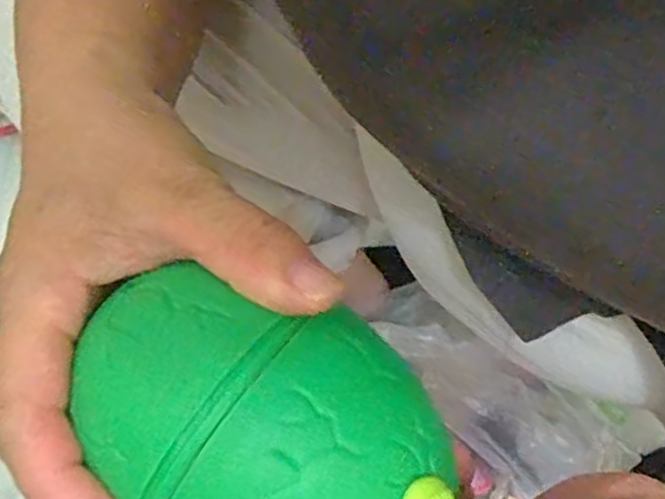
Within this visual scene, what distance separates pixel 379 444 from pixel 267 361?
0.04m

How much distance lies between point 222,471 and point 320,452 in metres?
0.03

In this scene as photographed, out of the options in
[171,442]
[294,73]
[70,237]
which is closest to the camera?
[171,442]

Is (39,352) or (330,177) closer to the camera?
(39,352)

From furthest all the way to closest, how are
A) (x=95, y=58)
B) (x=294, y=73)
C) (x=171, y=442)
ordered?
(x=294, y=73) > (x=95, y=58) > (x=171, y=442)

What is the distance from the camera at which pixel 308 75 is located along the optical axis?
15.06 inches

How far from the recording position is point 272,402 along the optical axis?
0.586 ft

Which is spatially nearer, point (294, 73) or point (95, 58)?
point (95, 58)

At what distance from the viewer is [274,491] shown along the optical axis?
17.5 cm

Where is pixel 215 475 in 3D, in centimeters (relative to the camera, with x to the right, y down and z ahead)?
(-2.9, 5.6, 17.5)

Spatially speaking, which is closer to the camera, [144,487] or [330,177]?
[144,487]

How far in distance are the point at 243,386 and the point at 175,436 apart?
0.80 inches

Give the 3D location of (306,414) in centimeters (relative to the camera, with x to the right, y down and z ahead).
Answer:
(-0.6, 4.2, 17.9)

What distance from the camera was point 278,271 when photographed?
0.616 ft

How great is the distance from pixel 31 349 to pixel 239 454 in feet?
0.21

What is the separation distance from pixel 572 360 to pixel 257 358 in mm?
163

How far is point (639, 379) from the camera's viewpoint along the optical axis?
268 mm

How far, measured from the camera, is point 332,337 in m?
0.19

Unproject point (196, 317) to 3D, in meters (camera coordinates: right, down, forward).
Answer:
(-0.035, 0.018, 0.188)

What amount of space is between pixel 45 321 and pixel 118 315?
0.060 feet

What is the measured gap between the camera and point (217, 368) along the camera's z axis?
0.18 metres

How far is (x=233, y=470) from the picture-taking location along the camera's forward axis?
175 mm

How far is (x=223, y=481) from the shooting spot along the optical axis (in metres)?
0.17
